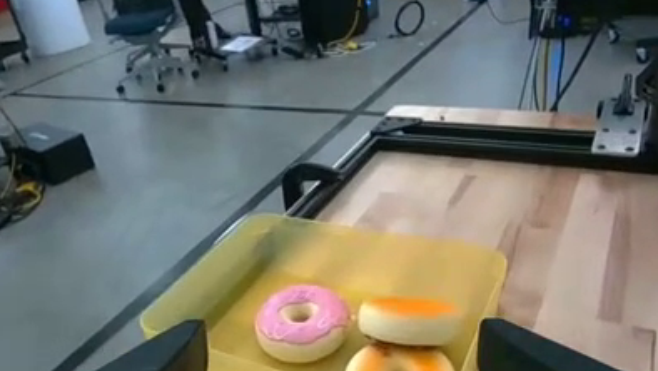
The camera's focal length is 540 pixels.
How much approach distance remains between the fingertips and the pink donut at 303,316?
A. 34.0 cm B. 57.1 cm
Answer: A. 34.0 cm
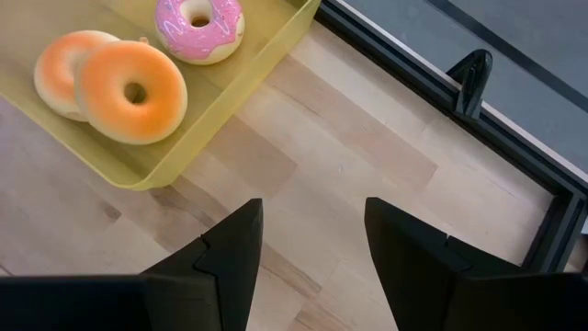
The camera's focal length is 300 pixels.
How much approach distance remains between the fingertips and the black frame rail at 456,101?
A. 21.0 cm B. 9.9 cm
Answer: A. 21.0 cm
